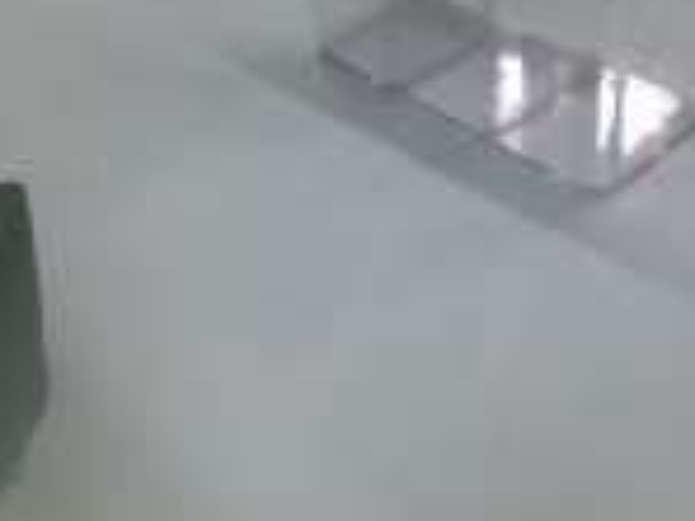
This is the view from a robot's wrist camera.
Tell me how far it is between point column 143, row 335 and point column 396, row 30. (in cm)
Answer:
The distance from point column 143, row 335 to point column 396, row 30 is 12.0 centimetres.
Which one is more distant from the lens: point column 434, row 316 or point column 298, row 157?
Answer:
Of the pair point column 434, row 316 and point column 298, row 157, the one farther out is point column 298, row 157.
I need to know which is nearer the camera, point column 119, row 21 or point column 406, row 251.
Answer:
The nearer to the camera, of point column 119, row 21 and point column 406, row 251, is point column 406, row 251.
